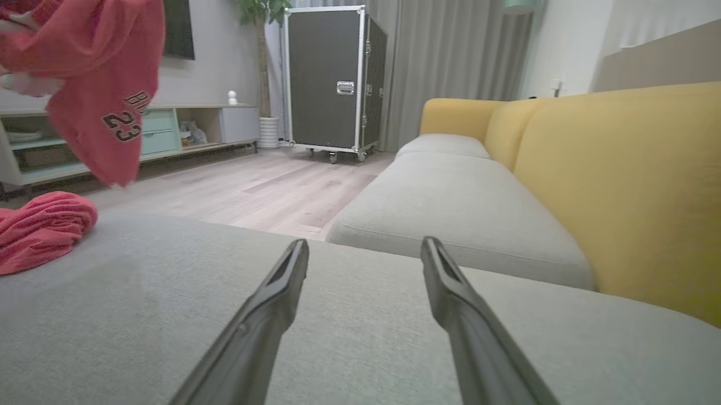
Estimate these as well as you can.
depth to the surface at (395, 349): 25.1 cm.
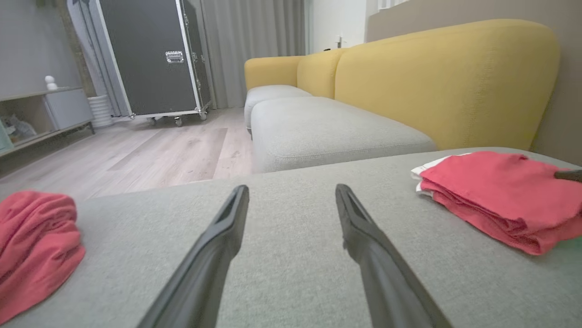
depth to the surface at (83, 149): 185.5 cm.
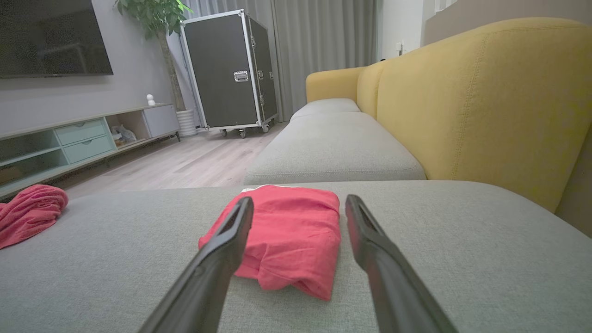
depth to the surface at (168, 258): 30.2 cm.
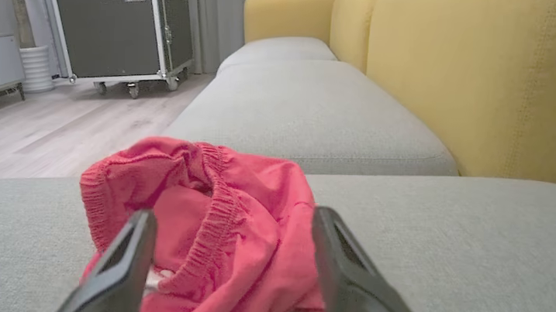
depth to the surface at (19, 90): 277.9 cm.
